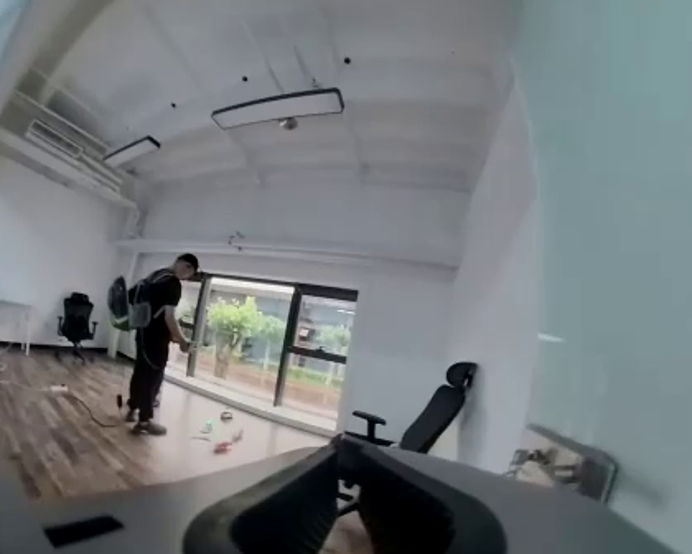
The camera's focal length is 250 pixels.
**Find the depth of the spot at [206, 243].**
Depth: 3.139 meters.

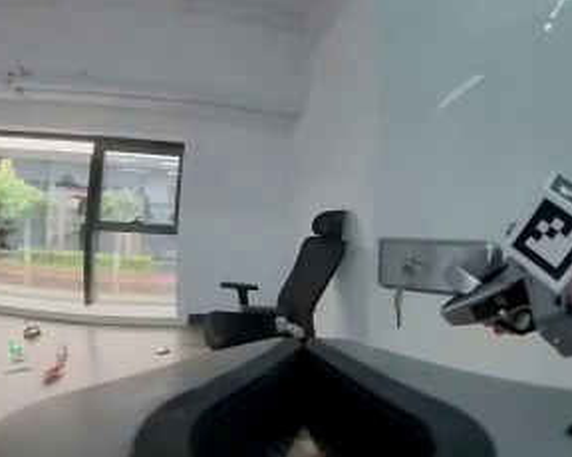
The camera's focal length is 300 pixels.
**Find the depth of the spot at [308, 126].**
Depth: 2.482 meters.

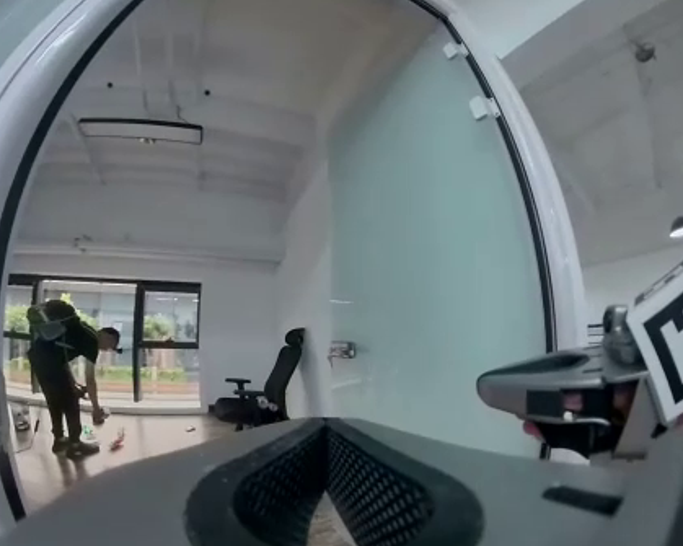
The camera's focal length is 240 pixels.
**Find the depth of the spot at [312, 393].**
Depth: 1.958 meters.

